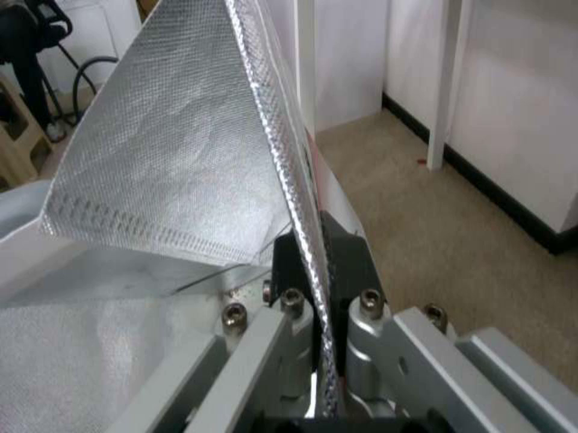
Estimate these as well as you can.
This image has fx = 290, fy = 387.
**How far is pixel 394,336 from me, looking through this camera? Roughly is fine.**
about 8 centimeters

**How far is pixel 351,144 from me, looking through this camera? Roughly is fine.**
about 133 centimeters

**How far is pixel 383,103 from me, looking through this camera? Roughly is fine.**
about 151 centimeters

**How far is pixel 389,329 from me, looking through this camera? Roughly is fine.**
about 8 centimeters

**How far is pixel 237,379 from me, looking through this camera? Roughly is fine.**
about 7 centimeters

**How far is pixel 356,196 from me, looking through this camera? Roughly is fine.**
about 110 centimeters

